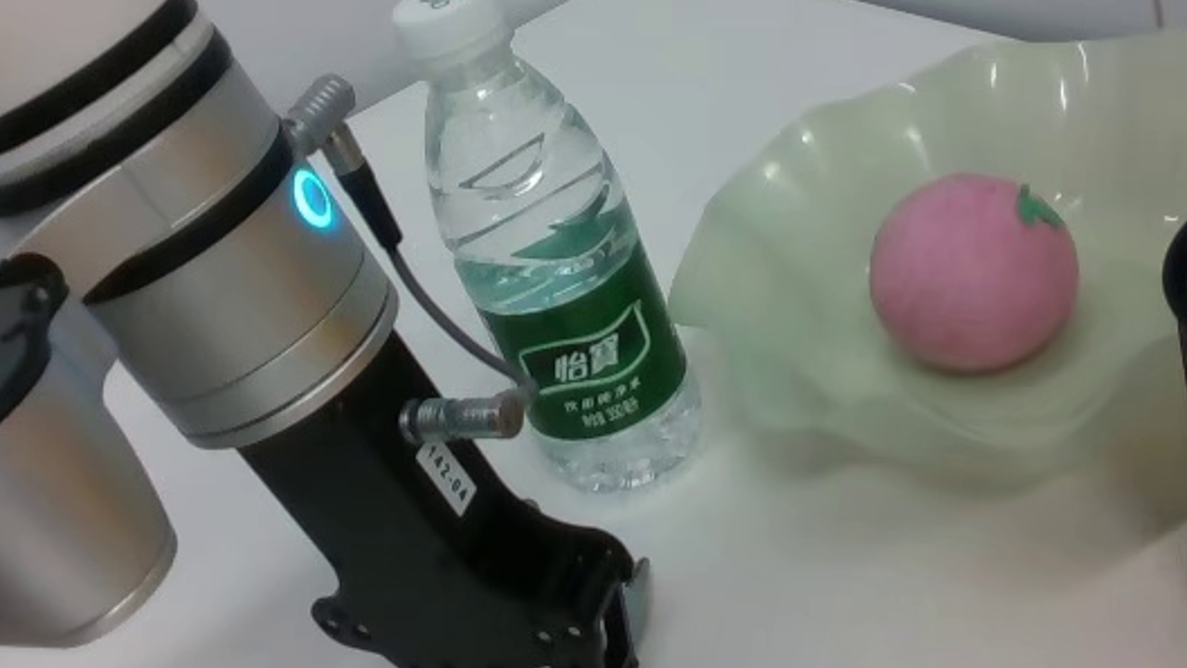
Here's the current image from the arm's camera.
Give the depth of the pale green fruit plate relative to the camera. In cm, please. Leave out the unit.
46.9
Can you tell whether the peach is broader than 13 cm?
no
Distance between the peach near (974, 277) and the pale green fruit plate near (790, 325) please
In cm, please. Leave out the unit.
7.2
